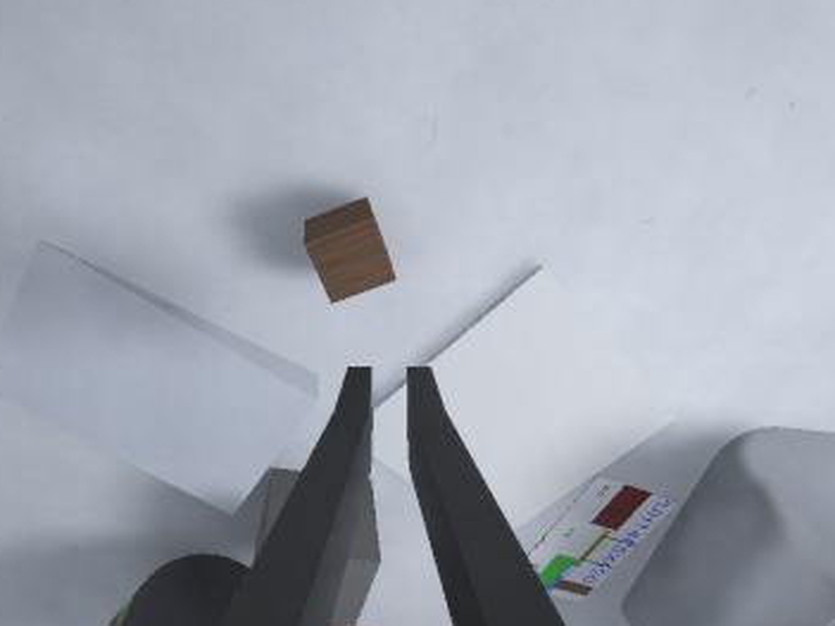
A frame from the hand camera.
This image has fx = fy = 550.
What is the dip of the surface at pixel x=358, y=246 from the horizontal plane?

~0°.

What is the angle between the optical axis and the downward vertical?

~29°.

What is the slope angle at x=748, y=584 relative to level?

~90°.

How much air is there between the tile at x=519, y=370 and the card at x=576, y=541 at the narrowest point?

~6 mm.

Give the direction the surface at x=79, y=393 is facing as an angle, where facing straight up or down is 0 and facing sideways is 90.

~9°.

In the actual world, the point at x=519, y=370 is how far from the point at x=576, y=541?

~123 mm.

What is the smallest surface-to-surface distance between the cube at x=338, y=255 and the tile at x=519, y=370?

~44 mm.

